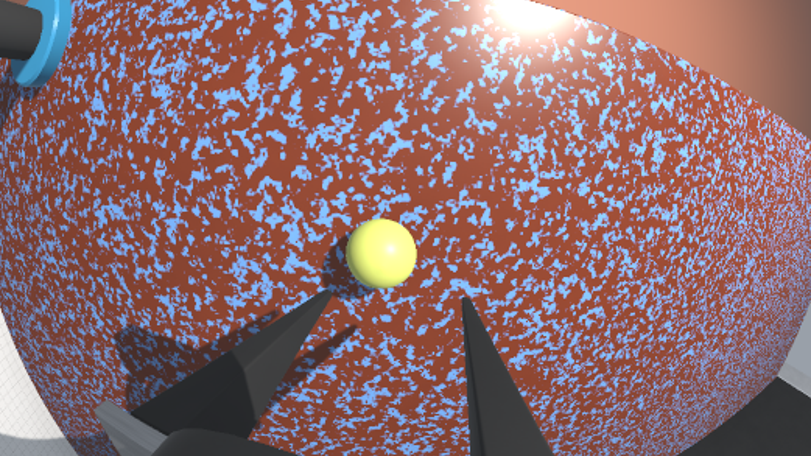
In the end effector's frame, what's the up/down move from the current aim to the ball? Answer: Up 1.1 cm
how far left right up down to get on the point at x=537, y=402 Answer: Right 11.6 cm, then down 18.1 cm
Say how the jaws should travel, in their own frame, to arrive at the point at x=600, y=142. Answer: Right 14.4 cm, then up 7.5 cm, then forward 10.6 cm
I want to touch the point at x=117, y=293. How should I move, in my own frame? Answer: Left 25.3 cm, then down 4.1 cm, then forward 2.1 cm
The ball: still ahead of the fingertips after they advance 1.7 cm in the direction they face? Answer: Yes
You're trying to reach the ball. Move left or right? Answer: Left
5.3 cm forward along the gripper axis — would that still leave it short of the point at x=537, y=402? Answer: Yes
